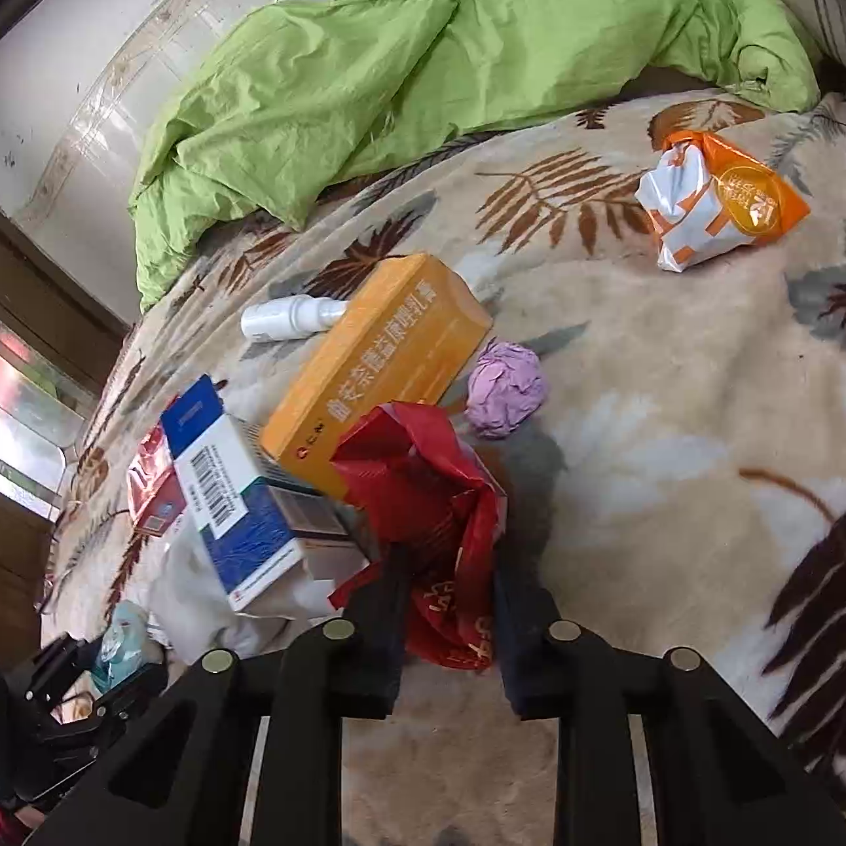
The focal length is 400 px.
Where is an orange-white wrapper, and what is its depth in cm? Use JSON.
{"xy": [715, 198], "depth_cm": 10.9}
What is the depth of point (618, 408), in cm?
13.2
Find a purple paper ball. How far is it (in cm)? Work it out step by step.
Pixel: (505, 388)
Opposite edges: (481, 436), (528, 346)
Span in pixels = sqrt((528 - 481)^2 + (436 - 346)^2) = 102 px
Physical span: about 3.8 cm
Distance from the camera = focal length * physical span / span in pixels = 400 * 3.8 / 102 = 14.9 cm
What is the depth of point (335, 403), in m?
0.141
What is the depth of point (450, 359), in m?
0.166
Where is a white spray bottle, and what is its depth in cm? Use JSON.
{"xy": [289, 317], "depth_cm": 23.5}
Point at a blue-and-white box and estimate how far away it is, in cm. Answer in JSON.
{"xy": [224, 493], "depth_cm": 13.2}
